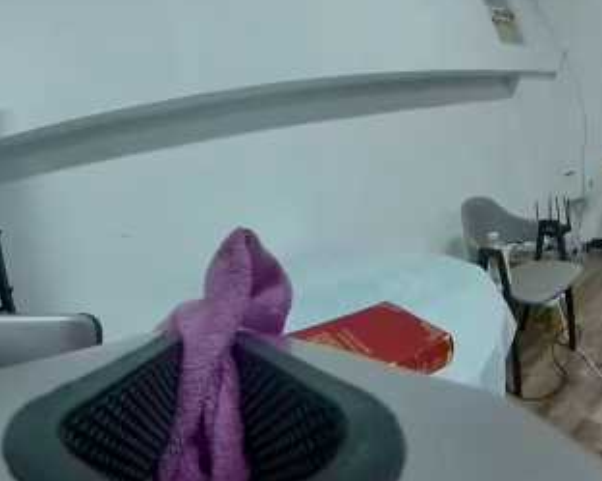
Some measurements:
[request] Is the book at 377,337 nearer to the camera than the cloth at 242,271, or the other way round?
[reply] The cloth
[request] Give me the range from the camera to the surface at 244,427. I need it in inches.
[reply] 4.0 in
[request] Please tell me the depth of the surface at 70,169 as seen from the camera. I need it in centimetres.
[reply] 89.8 cm
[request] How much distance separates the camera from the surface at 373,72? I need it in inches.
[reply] 48.2 in
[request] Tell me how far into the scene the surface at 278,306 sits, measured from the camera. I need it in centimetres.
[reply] 12.2 cm
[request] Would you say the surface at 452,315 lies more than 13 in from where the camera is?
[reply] Yes
